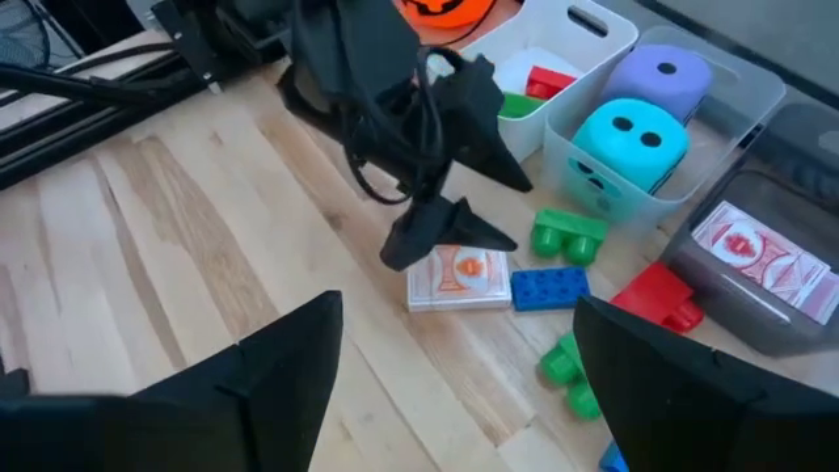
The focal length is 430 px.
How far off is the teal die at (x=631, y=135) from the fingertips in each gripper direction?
I'd say 171 millimetres right, 10 millimetres up and 278 millimetres forward.

